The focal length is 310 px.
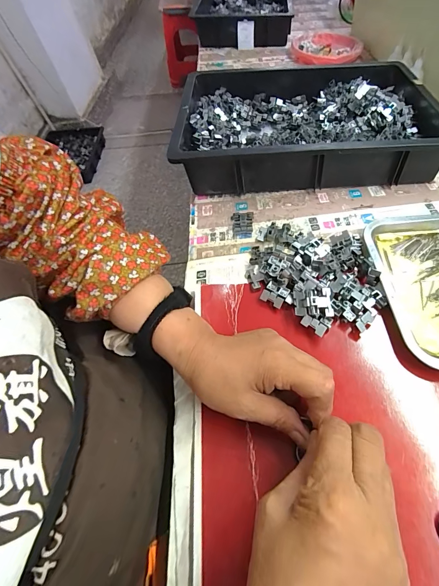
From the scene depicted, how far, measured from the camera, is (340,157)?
1.333 feet

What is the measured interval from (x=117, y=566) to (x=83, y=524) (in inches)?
1.87

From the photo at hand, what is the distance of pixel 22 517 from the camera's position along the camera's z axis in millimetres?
209

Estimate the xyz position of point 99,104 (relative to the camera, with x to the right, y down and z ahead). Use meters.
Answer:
(-0.830, -1.375, 2.148)

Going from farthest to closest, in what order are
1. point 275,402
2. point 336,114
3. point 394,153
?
point 336,114, point 394,153, point 275,402

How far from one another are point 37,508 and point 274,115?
0.640m

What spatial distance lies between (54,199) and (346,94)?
543 mm

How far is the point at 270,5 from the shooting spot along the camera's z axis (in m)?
1.016

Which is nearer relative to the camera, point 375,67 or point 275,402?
point 275,402

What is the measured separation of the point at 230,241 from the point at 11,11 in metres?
1.886

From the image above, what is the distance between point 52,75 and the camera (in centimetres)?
165.8

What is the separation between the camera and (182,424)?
335 mm

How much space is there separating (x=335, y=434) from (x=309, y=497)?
0.132 ft

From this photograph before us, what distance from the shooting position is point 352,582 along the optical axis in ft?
0.594

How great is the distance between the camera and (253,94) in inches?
23.43

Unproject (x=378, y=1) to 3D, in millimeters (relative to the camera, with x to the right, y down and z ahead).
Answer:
(552, -1020, 812)

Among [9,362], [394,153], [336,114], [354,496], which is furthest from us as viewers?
[336,114]

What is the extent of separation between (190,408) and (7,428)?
0.526 ft

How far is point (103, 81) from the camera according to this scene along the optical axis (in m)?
2.255

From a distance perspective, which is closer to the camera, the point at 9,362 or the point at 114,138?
the point at 9,362

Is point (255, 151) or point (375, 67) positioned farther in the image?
point (375, 67)

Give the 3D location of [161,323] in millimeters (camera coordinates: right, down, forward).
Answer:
(-47, 21, 308)

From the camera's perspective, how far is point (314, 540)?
0.610ft
